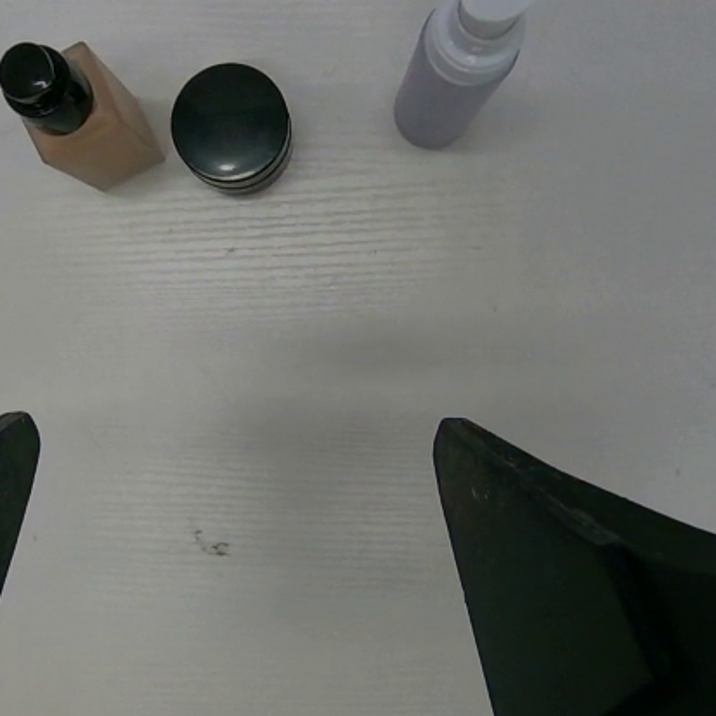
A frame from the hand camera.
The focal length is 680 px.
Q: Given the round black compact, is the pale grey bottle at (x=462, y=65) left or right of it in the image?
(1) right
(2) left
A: (1) right
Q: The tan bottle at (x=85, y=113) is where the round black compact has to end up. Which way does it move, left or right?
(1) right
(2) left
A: (2) left
